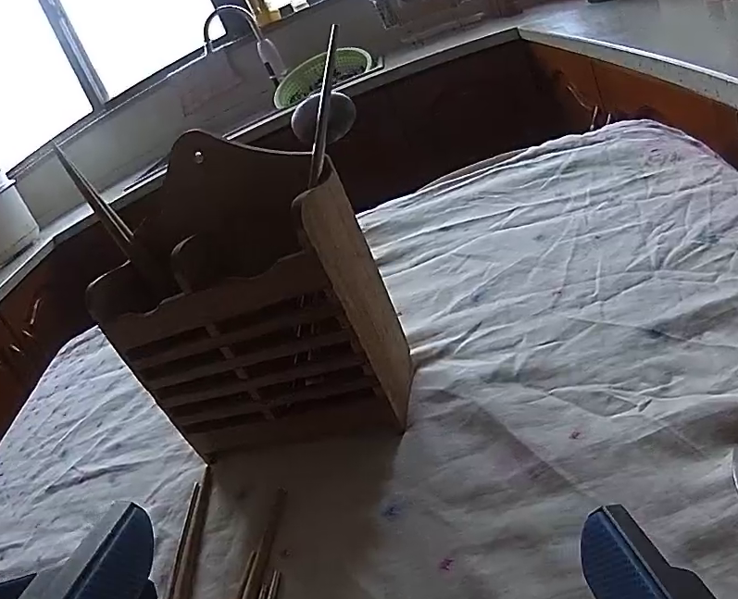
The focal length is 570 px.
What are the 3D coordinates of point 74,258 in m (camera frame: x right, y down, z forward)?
(-0.881, -0.137, 1.553)

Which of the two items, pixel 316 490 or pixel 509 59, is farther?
pixel 509 59

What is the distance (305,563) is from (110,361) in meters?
0.42

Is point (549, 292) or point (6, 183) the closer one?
point (549, 292)

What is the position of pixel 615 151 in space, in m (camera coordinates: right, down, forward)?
(0.234, -0.145, 0.499)

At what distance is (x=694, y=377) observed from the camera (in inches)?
9.73

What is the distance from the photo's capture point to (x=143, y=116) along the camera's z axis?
1906mm

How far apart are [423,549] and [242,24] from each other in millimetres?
1914

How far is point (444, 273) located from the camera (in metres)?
0.44

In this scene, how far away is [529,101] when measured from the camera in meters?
1.31

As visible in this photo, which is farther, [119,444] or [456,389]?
[119,444]

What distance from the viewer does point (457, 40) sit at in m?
1.34

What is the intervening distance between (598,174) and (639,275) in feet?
0.58

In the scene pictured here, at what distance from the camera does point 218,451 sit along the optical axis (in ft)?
1.15

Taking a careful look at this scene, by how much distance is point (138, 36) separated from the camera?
1950mm

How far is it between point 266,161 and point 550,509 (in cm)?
22.8

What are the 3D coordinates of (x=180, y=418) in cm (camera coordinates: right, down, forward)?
(-11.7, 7.3, 33.5)

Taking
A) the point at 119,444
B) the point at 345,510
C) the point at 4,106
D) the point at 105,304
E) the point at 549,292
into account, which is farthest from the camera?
the point at 4,106

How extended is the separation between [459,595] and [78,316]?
162.1 cm

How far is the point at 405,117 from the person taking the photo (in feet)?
4.46

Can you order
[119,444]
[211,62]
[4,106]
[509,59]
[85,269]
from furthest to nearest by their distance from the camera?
1. [4,106]
2. [211,62]
3. [85,269]
4. [509,59]
5. [119,444]

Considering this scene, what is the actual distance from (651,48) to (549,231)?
405 mm

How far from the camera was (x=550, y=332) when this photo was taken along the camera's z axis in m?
0.32
